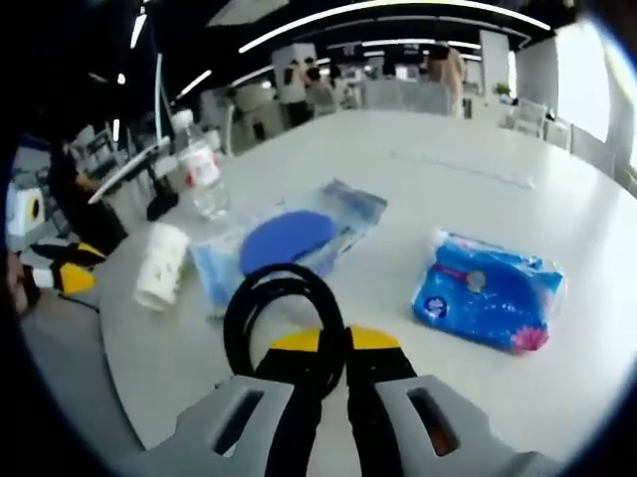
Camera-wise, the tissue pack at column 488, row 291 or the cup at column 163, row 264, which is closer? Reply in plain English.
Between the cup at column 163, row 264 and the tissue pack at column 488, row 291, the nearer to the camera turns out to be the tissue pack.
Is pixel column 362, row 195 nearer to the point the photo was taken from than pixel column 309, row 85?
yep
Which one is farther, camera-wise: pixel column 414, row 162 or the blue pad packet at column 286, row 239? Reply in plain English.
Of pixel column 414, row 162 and the blue pad packet at column 286, row 239, the one farther from the camera is pixel column 414, row 162.
